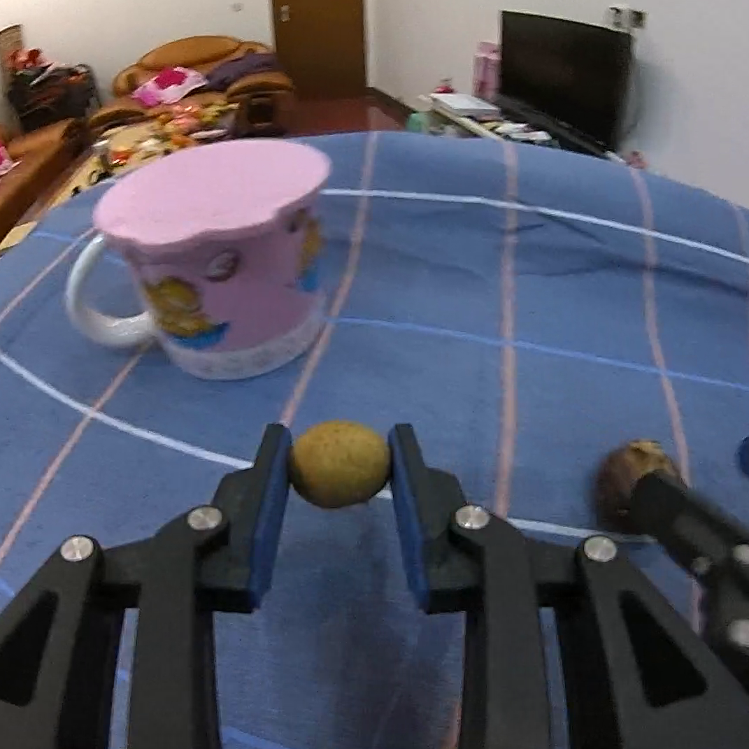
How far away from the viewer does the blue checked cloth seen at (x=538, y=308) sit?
20.6 cm
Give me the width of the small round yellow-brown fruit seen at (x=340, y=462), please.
2.5 cm
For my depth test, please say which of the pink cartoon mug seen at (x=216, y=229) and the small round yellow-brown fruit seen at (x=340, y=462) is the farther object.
the pink cartoon mug
